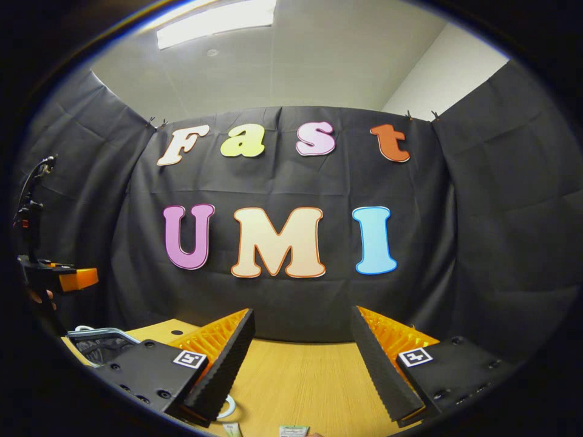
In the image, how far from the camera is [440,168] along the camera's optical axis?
0.790 m

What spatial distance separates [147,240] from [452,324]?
164.8cm

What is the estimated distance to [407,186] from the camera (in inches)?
30.83

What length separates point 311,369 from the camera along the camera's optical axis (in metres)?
0.436

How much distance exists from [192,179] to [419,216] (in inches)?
42.69

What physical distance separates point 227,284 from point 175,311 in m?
0.359

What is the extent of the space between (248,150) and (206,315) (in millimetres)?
890

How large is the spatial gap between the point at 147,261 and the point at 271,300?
2.176 ft

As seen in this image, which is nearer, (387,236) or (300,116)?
(387,236)

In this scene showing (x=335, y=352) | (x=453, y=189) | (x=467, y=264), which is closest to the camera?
(x=335, y=352)

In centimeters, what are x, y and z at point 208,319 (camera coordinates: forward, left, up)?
(68.3, 37.3, -49.5)

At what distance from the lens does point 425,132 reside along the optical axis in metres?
0.861

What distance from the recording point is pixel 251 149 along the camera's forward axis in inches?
34.78

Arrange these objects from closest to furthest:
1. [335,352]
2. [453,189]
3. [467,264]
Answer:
1. [335,352]
2. [467,264]
3. [453,189]

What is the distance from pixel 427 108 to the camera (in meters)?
1.082

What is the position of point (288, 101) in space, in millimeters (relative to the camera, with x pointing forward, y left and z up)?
(2056, 72, 1700)

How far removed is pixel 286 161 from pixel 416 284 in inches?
34.32

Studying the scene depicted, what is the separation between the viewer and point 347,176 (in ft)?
2.675

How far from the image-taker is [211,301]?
69.6 cm

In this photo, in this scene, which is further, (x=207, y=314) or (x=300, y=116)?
(x=300, y=116)

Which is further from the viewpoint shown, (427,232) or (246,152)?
(246,152)

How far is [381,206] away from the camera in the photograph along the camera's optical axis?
767 millimetres

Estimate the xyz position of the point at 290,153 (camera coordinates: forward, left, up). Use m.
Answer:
(0.875, 0.008, 0.354)
